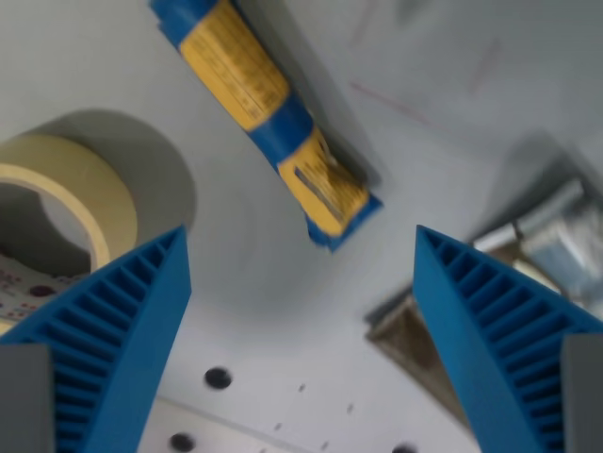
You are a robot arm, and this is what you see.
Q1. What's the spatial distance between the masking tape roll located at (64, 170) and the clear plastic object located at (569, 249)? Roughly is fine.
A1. 26 cm

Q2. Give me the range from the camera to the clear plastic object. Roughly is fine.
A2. 30 cm

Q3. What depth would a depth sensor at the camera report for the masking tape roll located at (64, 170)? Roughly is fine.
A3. 28 cm

